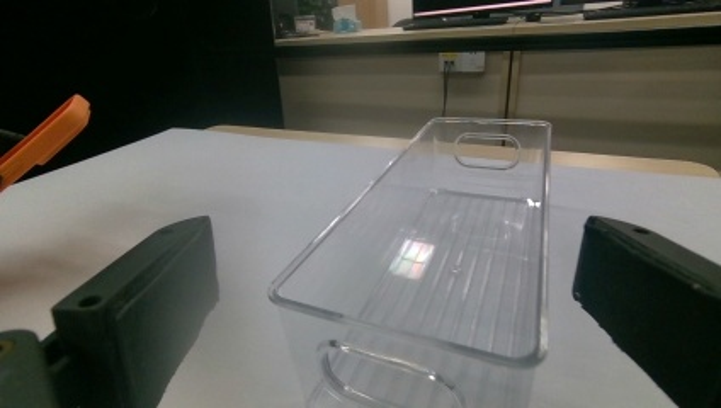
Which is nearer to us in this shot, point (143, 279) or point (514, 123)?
point (143, 279)
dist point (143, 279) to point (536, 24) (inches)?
58.2 inches
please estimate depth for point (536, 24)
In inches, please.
48.9 inches
